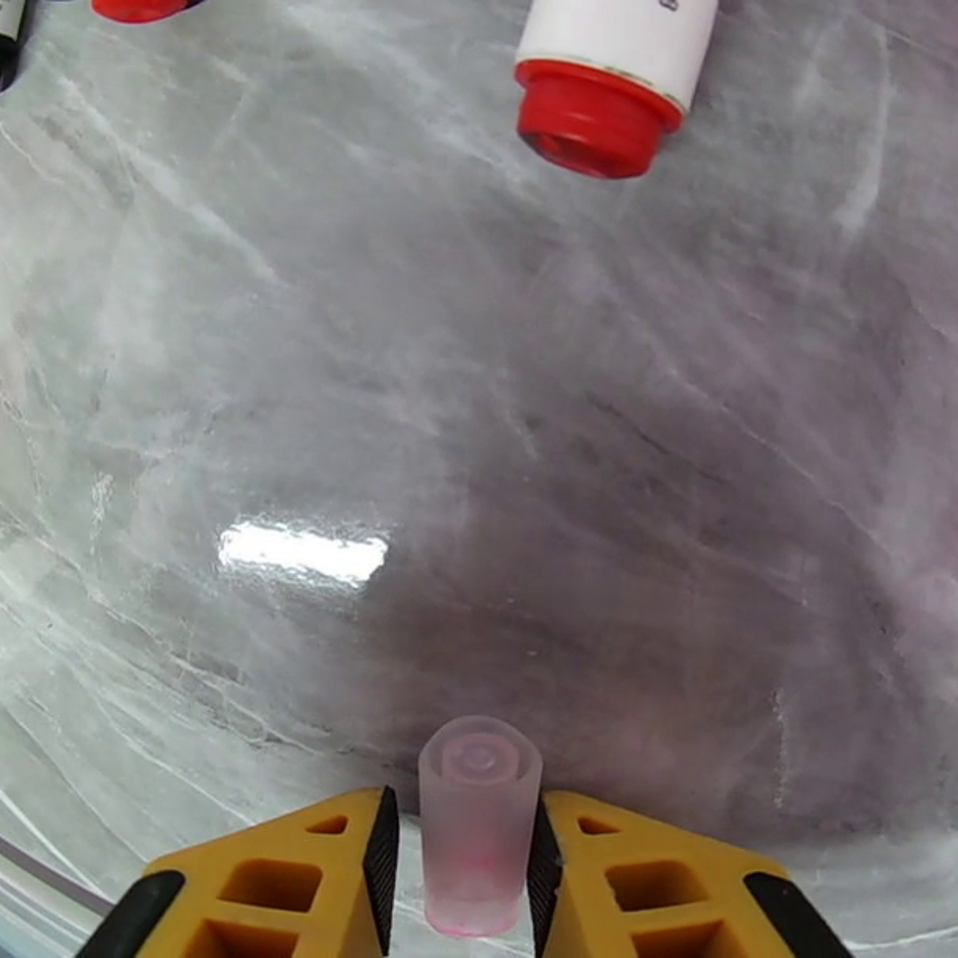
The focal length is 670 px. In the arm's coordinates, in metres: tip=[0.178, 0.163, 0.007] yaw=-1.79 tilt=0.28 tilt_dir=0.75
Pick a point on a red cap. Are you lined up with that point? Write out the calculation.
Red cap: pixel (596, 117)
Where the gripper would land: (476, 814)
Gap right in the picture ≈ 0.013 m
Gap up in the picture ≈ 0.088 m
Picture right, in the arm's axes = (cos(yaw), sin(yaw)) = (cos(-1.79), sin(-1.79)) = (-0.217, -0.976)
Picture up, in the arm's axes = (-sin(yaw), cos(yaw)) = (0.976, -0.217)
Move = gap right * picture right + gap up * picture up = 0.013 * (-0.217, -0.976) + 0.088 * (0.976, -0.217) = (0.083, -0.032) m
Target = tip + move = (0.178, 0.163) + (0.083, -0.032) = (0.261, 0.131) m
Length of the move = sqrt(0.083^2 + (-0.032)^2) = 0.089 m
Lined up (within 0.02 m)? 0.089 >= 0.02, so no
